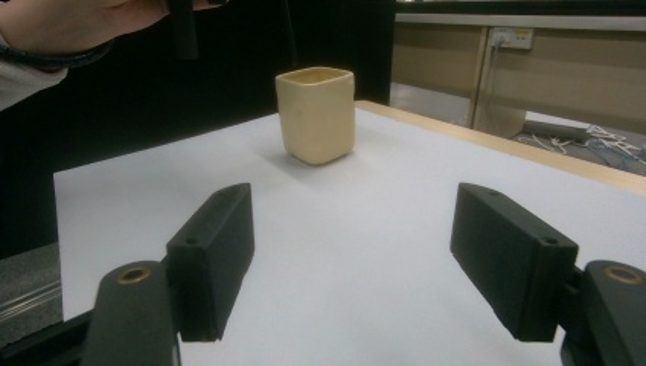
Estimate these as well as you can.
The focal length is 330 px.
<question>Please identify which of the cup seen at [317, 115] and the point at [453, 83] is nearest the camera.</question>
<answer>the cup seen at [317, 115]</answer>
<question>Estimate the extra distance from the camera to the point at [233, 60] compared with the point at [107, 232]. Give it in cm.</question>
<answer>approx. 69.7 centimetres</answer>
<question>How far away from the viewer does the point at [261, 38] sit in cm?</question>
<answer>approx. 106.3 centimetres</answer>
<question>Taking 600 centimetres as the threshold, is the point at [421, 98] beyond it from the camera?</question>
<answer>nope</answer>
